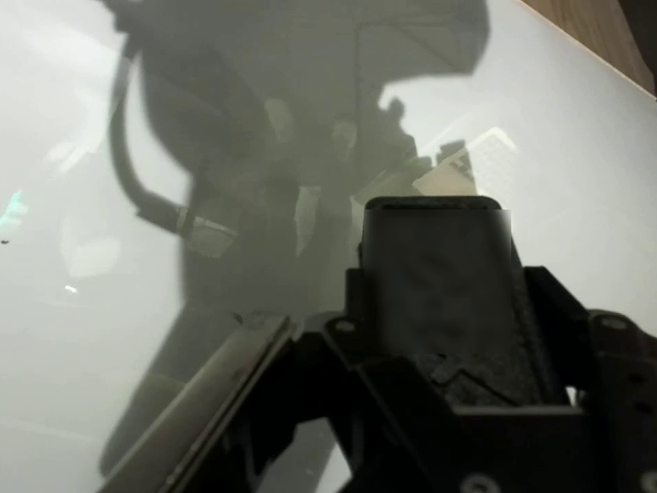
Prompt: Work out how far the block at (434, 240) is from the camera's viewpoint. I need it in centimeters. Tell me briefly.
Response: 15.8 centimeters from the camera.

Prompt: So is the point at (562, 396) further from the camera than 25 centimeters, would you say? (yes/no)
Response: No.

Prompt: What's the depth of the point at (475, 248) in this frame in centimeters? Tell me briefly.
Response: Roughly 15.6 centimeters.

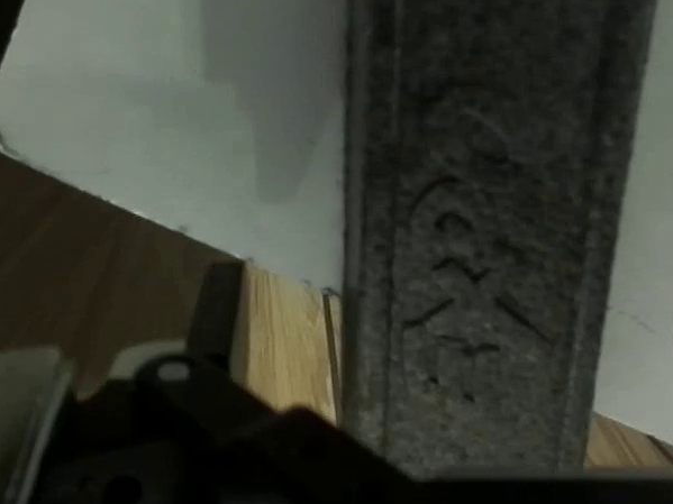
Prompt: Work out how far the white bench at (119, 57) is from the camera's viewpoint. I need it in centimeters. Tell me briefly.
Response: 17.0 centimeters from the camera.

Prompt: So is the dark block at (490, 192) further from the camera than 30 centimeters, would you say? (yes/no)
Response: No.

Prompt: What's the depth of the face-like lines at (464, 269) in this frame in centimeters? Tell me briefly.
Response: Roughly 15.5 centimeters.

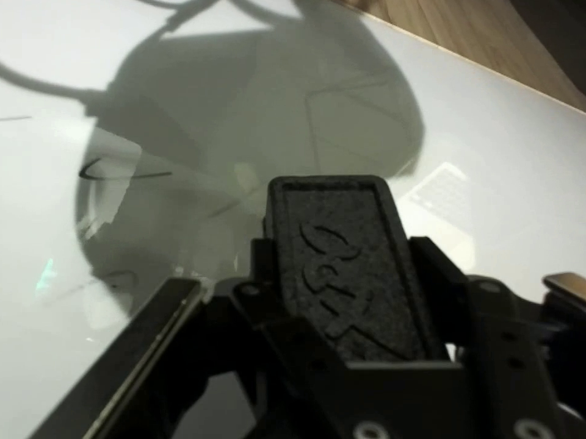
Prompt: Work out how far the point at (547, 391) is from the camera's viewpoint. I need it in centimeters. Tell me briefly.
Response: 8.1 centimeters from the camera.

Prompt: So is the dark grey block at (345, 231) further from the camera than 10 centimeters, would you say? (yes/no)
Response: Yes.

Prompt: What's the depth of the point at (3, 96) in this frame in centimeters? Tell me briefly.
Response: Roughly 24.3 centimeters.

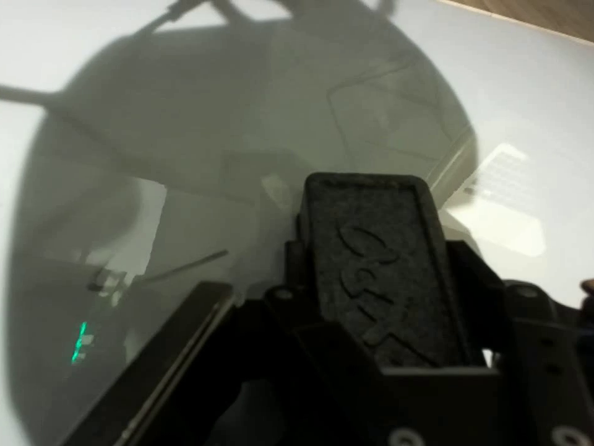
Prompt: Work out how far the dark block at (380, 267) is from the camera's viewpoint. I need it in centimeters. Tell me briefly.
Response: 14.7 centimeters from the camera.

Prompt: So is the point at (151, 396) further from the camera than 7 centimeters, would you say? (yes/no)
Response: Yes.

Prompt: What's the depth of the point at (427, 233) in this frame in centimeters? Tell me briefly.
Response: Roughly 15.7 centimeters.

